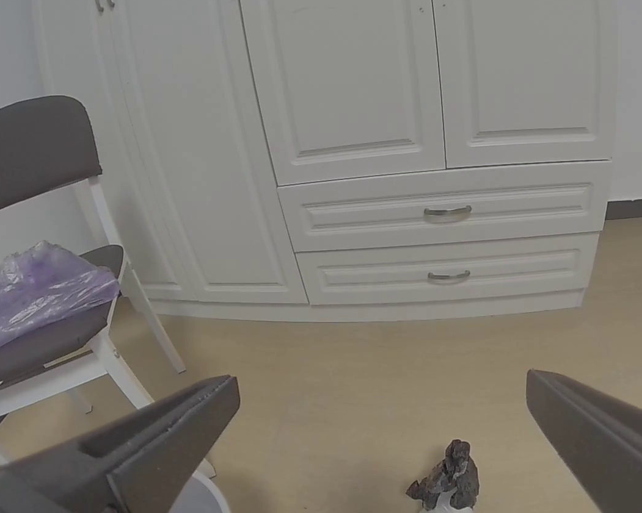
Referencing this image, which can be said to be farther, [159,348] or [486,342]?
[159,348]

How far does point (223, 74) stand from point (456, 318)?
87.5 cm

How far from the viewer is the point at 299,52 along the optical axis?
1.917 feet

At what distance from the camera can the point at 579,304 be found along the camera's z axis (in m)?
0.719

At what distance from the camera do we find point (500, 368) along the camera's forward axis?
0.669 meters

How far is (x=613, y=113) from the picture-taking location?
451 millimetres

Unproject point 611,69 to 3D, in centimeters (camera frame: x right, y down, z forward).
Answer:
(58.5, -37.8, 40.8)

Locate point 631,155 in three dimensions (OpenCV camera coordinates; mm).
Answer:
(1267, -393, 872)

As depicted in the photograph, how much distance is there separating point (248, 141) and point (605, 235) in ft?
4.403

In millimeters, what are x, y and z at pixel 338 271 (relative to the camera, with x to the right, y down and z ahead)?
(45, 41, 850)

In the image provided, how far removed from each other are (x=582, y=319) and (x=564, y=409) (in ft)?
3.001

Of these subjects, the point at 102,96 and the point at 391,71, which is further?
the point at 102,96

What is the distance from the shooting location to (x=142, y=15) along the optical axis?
61.2 cm

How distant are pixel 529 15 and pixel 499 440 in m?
0.851

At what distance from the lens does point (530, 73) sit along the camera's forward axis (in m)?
0.477

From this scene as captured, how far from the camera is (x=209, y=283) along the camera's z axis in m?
1.009

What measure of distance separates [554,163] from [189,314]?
47.70 inches

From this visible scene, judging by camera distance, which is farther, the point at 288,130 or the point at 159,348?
the point at 159,348

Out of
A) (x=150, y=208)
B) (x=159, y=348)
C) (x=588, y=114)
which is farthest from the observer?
(x=159, y=348)

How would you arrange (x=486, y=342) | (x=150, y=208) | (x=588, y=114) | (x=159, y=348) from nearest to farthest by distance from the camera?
(x=588, y=114) → (x=486, y=342) → (x=150, y=208) → (x=159, y=348)

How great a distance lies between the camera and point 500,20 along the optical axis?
44.2 cm

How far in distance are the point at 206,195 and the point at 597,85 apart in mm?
974

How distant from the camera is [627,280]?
2.417 feet
